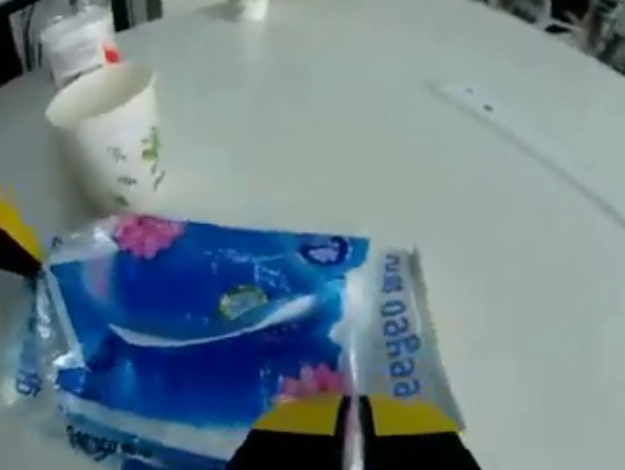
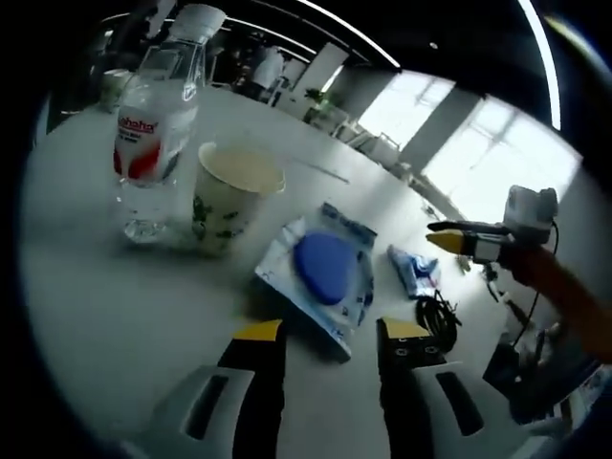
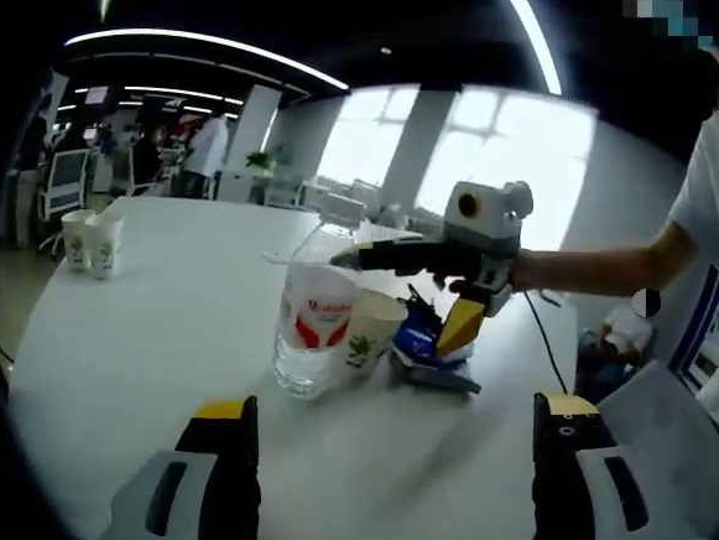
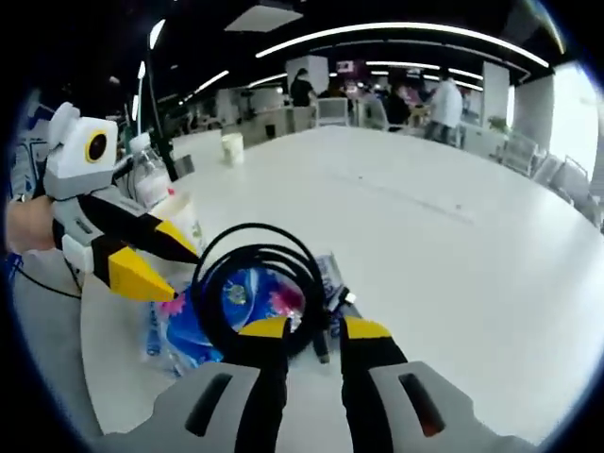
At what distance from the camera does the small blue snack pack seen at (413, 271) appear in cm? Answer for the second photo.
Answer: 30.3
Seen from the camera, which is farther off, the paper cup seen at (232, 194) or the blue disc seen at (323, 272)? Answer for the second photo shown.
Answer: blue disc
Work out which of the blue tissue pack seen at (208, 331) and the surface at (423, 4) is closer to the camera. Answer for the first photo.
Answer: blue tissue pack seen at (208, 331)
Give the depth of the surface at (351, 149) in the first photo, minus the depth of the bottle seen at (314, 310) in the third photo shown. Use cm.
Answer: 8.7
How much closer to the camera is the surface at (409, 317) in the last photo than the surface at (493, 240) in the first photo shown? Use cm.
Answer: 6.1
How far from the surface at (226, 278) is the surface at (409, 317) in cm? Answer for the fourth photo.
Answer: 16.6
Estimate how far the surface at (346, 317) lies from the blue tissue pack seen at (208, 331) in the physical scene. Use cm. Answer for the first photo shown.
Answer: 6.0
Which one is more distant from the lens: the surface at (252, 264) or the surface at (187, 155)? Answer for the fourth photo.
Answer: surface at (187, 155)
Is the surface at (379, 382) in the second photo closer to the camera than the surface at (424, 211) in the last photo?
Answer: Yes.
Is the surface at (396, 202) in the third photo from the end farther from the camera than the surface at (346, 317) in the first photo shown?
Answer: Yes.
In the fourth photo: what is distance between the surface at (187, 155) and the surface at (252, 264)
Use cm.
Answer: 192.7
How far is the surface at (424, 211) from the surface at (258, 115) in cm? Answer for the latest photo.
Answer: 493.5
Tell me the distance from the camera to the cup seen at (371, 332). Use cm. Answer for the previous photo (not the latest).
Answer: 24.6
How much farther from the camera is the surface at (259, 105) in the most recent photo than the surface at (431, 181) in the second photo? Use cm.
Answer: 165.6
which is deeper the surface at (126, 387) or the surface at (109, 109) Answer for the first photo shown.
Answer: surface at (109, 109)
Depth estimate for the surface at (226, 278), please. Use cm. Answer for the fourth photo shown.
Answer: 15.7
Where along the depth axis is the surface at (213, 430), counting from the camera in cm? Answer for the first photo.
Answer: 12.6
